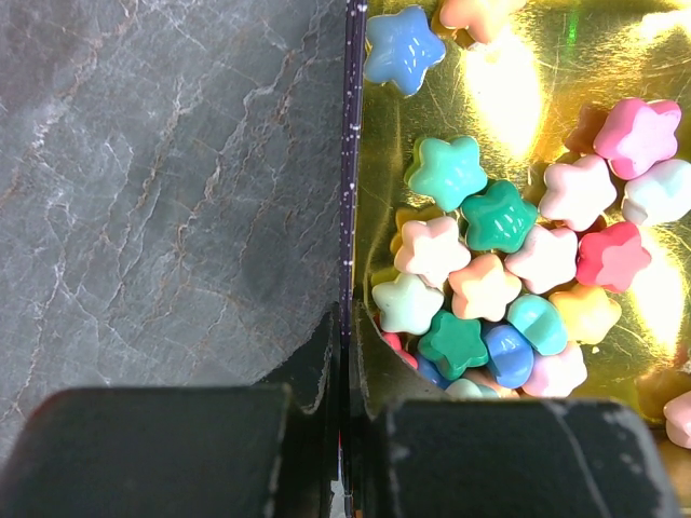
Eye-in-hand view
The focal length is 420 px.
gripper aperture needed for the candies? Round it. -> Just about 2cm.
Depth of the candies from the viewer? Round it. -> 14cm, roughly.
